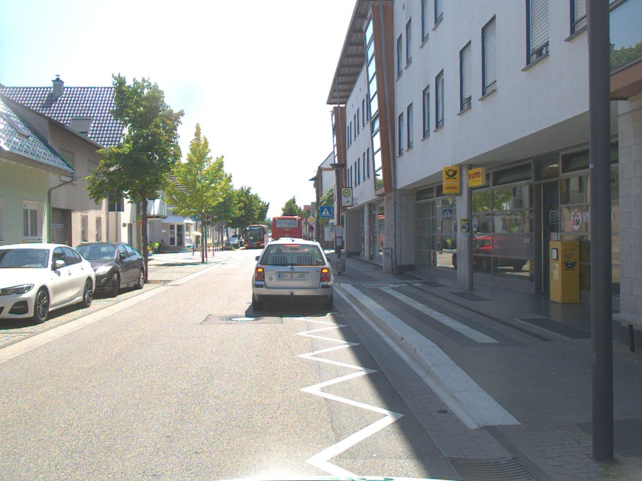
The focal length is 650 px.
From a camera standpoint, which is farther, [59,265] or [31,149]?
[31,149]

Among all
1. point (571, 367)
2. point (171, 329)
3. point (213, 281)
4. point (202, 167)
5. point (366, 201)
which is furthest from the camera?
point (202, 167)

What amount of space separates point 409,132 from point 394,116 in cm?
261

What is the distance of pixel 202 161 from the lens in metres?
41.3

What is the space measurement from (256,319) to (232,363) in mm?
4430

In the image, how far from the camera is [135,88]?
2341 cm

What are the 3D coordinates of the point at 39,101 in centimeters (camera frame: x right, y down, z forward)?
(-1802, -848, 4110)

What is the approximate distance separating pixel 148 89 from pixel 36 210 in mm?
6432

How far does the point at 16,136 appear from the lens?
22.7 metres

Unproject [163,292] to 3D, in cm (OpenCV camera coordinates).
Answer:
(-466, 148, 1915)

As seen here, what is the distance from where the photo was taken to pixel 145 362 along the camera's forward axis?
8026mm

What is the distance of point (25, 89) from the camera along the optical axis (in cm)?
4185

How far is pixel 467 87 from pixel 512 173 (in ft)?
8.26

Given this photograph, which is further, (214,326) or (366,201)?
(366,201)

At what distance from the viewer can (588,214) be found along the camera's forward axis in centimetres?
1284

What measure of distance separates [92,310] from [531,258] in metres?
10.1

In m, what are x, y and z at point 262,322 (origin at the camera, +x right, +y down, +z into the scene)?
(-1.08, 1.42, 11.83)

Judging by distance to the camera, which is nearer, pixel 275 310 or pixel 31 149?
pixel 275 310

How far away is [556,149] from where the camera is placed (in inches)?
539

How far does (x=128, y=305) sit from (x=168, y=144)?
9188 mm

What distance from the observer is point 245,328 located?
10984 millimetres

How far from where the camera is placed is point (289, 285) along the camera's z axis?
1282 centimetres

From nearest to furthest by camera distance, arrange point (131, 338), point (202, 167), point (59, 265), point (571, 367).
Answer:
point (571, 367)
point (131, 338)
point (59, 265)
point (202, 167)
